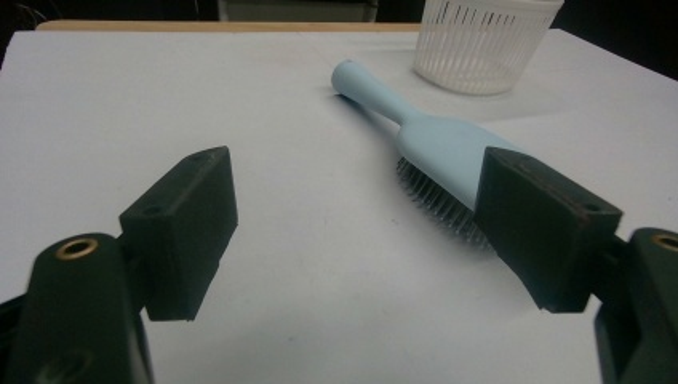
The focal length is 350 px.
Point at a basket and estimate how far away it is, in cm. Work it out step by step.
Location: (482, 36)
Edges: (416, 47), (536, 47)
Size in the image = 536 - 416 = 120 px
Real size: about 12.0 cm
Distance = focal length * real size / size in the image = 350 * 12.0 / 120 = 35.0 cm
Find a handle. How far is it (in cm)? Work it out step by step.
Location: (357, 84)
Edges: (367, 107), (382, 84)
Size in the image = sqrt((382 - 367)^2 + (107 - 84)^2) = 27 px
Real size: about 2.2 cm
Distance = focal length * real size / size in the image = 350 * 2.2 / 27 = 28.5 cm
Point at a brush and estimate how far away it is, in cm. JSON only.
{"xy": [442, 143], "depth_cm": 21.9}
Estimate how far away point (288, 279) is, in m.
0.172
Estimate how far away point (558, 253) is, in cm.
7.7
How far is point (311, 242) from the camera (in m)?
0.191
